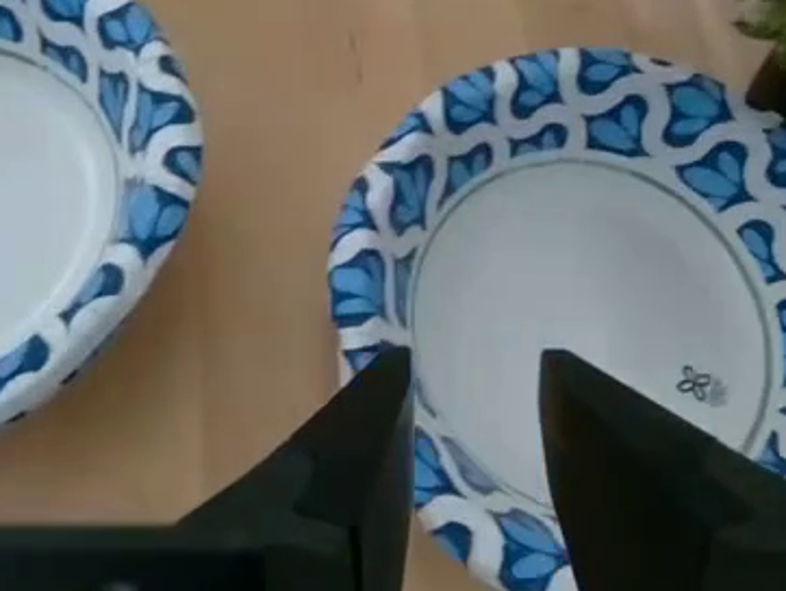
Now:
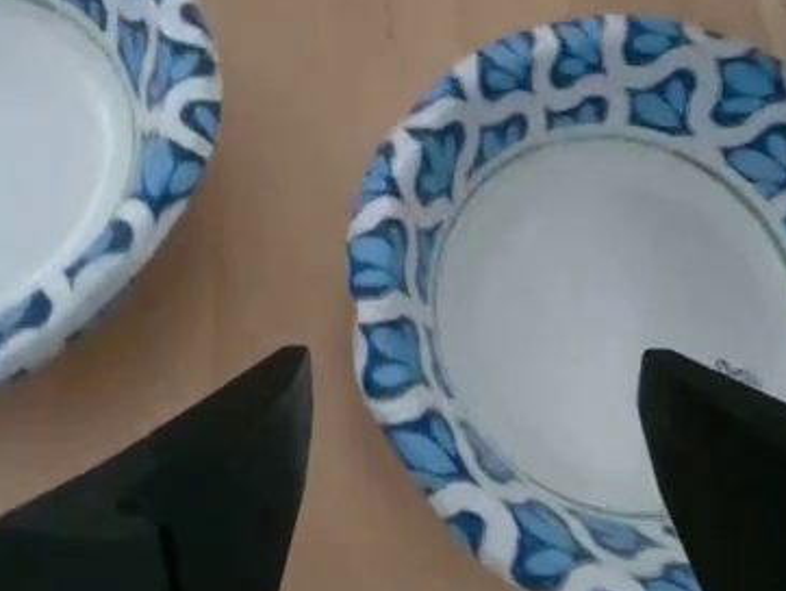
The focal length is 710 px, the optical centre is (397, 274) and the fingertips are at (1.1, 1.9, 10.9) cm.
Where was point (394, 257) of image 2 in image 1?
[372, 285]
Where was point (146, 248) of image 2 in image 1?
[137, 289]
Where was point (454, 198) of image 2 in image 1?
[427, 226]
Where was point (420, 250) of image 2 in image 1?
[397, 278]
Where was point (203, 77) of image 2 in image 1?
[183, 124]
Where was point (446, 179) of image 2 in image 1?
[418, 208]
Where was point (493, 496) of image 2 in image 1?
[479, 507]
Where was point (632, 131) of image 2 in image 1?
[591, 154]
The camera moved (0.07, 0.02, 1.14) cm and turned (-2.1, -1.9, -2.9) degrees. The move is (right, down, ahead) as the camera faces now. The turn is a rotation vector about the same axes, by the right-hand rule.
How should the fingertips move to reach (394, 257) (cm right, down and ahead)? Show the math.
Match in image 1: (372, 285)
Lens distortion: small
With the camera's turn undone = (372, 285) rotated by (2.1, 1.9, 2.9) degrees = (396, 258)
Parallax in x = 396 - 394 = 2 px, too small to triangulate
Estimated depth ≈ 19.9 cm
Right of the camera = (x - centre x) · depth / focal length = (394 - 397) · 19.9 / 710 = -0.1 cm
Down from the camera = (y - centre y) · depth / focal length = (257 - 274) · 19.9 / 710 = -0.5 cm
From the fingertips = (right, down, depth) - fingertips = (-0.1, -0.5, 19.9) - (1.1, 1.9, 10.9) = (-1.2, -2.4, 9.0) cm
Between the fingers? no
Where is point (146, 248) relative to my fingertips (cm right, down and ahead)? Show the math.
Match in image 1: (137, 289)
Lens distortion: small
With the camera's turn undone = (137, 289) rotated by (2.1, 1.9, 2.9) degrees = (164, 251)
Parallax in x = 164 - 146 = 18 px
Pixels from centre = 164 - 397 = -233 px
Depth = (focal length · move right - pixels from centre · move ahead) / parallax = (710 · 0.07 - (-233) · 1.14) / 18 = (49.7 - (-265.62)) / 18 = 315.32 / 18 = 17.5 cm
Right of the camera = (x - centre x) · depth / focal length = (146 - 397) · 17.5 / 710 = -6.2 cm
Down from the camera = (y - centre y) · depth / focal length = (248 - 274) · 17.5 / 710 = -0.6 cm
From the fingertips = (right, down, depth) - fingertips = (-6.2, -0.6, 17.5) - (1.1, 1.9, 10.9) = (-7.3, -2.5, 6.6) cm
Between the fingers? no
